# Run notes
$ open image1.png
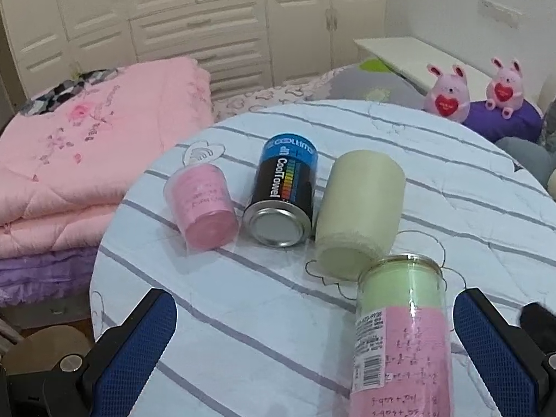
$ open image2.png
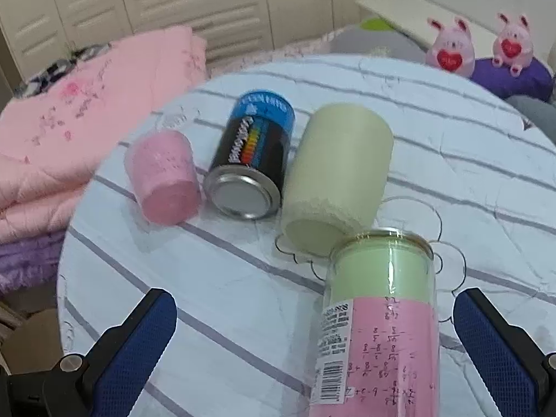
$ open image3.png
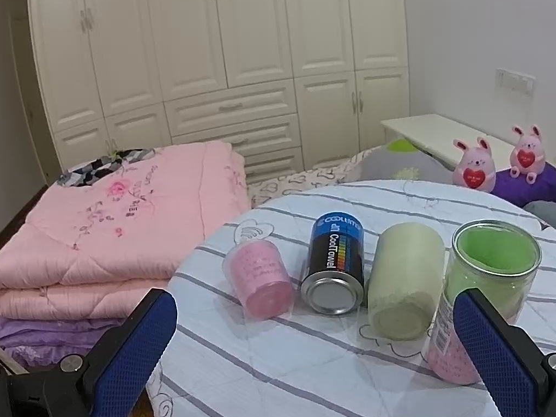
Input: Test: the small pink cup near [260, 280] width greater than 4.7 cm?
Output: yes
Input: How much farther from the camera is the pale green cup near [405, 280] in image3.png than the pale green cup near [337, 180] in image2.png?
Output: 6.3 cm
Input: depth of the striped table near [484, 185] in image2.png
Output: 28.7 cm
